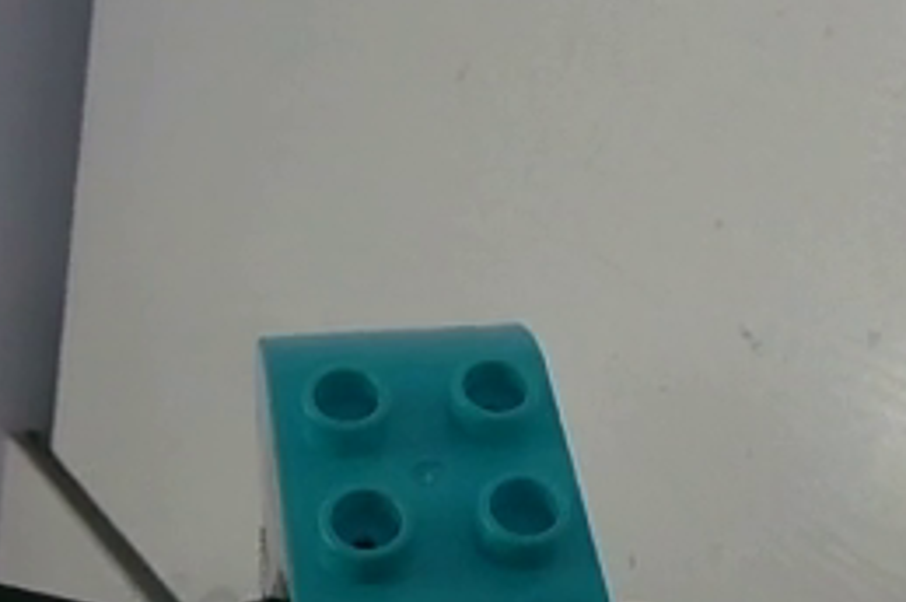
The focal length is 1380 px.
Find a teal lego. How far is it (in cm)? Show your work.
Pixel: (432, 558)
Endpoints: (292, 599), (598, 560)
Apparent span = √((598 − 292)² + (599 − 560)²) = 308 px
Actual span ≈ 3.1 cm
Depth = focal length × actual span / apparent span = 1380 × 3.1 / 308 = 13.9 cm
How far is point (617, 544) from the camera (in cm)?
38.9
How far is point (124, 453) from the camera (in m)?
0.659
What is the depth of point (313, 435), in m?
0.147
